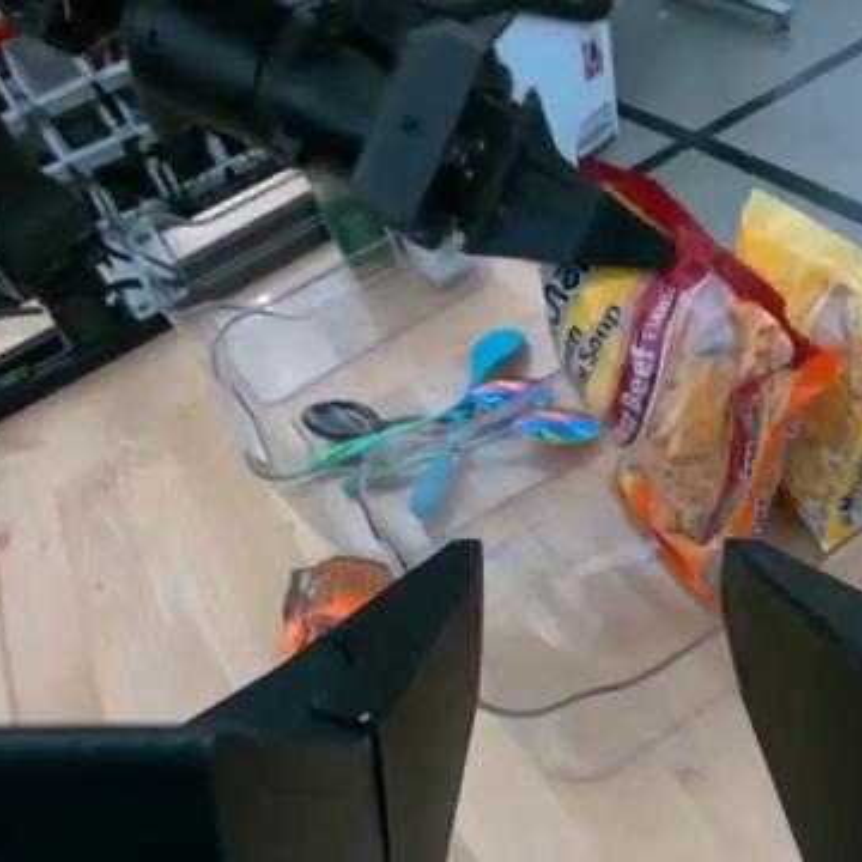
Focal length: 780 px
Forward gap along the approach axis between gripper tips and the orange-red snack bag near (700,410)?
1) 0.518 m
2) 0.105 m
3) 0.304 m
4) 0.178 m
=> 4
Say how far the tool tip is from the yellow snack bag near (856,362).
1) 0.502 m
2) 0.269 m
3) 0.077 m
4) 0.144 m
=> 2
Where's the orange-red snack bag near (700,410) relative to the claw, left or right?
1) left
2) right
=> 2
